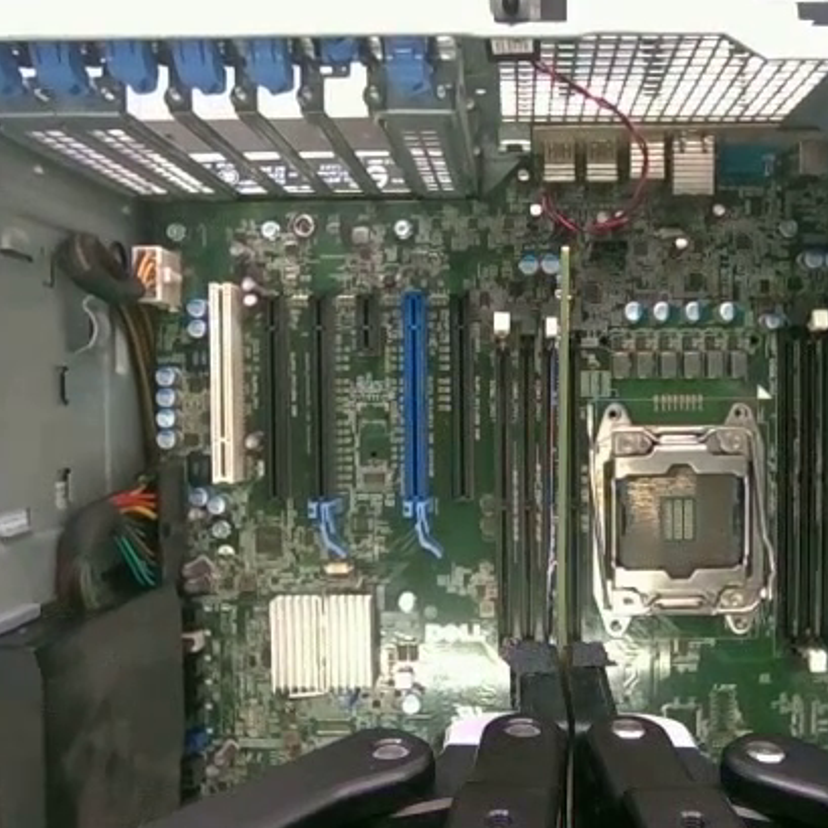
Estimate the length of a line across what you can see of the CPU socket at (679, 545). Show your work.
Physical size ~ 8.3 cm
Edges: (678, 427), (681, 615)
Size in pixels = sqrt((681 - 678)**2 + (615 - 427)**2) = 188 px
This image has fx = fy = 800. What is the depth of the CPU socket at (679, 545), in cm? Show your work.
Distance from the camera = focal length * physical size / size in pixels = 800 * 8.3 / 188 = 35.3 cm
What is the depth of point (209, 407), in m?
0.350
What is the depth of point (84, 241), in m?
0.289
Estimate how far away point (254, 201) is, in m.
0.349
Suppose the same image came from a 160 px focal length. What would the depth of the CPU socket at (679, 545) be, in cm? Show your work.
Distance from the camera = focal length * physical size / size in pixels = 160 * 8.3 / 188 = 7.1 cm
